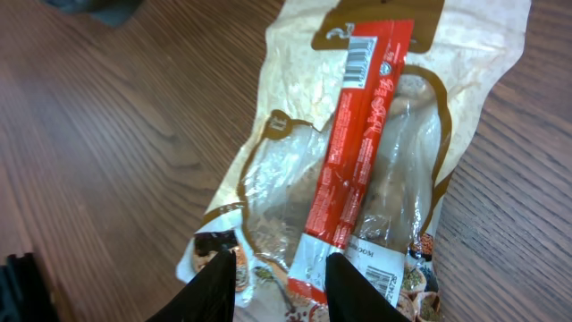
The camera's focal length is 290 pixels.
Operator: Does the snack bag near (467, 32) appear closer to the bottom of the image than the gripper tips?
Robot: No
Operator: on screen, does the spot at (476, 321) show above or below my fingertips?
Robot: Below
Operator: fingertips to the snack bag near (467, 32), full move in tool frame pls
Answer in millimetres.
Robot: 102 to the right; 69 up; 104 forward
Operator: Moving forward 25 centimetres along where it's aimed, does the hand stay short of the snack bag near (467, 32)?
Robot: No
